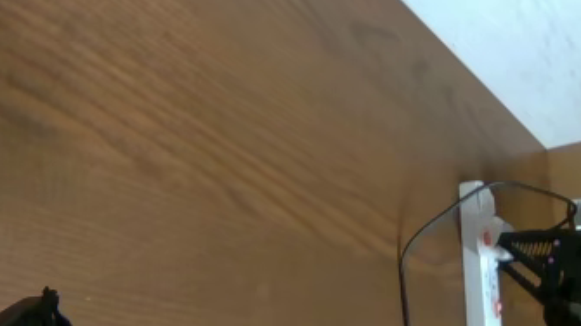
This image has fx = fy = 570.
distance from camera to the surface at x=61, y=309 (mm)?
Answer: 316
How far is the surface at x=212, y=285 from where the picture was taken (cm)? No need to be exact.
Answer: 40
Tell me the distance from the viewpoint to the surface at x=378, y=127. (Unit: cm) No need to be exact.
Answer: 63
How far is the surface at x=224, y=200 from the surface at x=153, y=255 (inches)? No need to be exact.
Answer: 3
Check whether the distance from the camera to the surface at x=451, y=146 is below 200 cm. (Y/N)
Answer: Y
